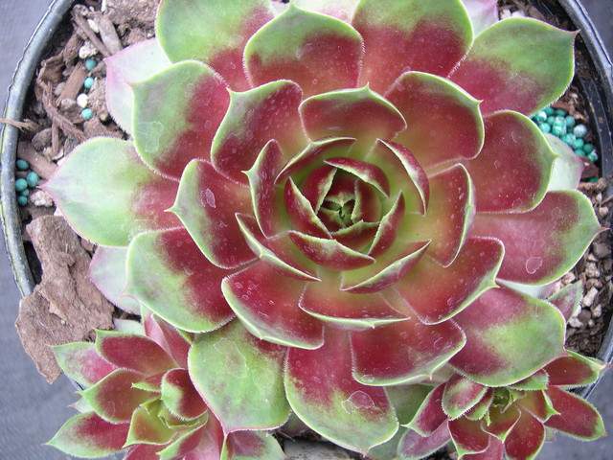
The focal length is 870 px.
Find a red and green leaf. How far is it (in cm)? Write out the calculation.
Position in the image: (117, 189)
Endpoints: (55, 172), (178, 221)
Size in pixels = √((178 − 55)² + (221 − 172)²) = 132 px
True size ≈ 2.8 cm
Distance from the camera = focal length × true size / size in pixels = 870 × 2.8 / 132 = 18.5 cm
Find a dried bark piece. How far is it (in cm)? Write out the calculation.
Position in the image: (59, 296)
Endpoints: (52, 380), (61, 218)
Size in pixels = √((61 − 52)² + (380 − 218)²) = 162 px
True size ≈ 4.2 cm
Distance from the camera = focal length × true size / size in pixels = 870 × 4.2 / 162 = 22.6 cm
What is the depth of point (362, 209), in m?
0.188
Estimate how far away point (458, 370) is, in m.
0.181
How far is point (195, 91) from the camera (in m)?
0.177
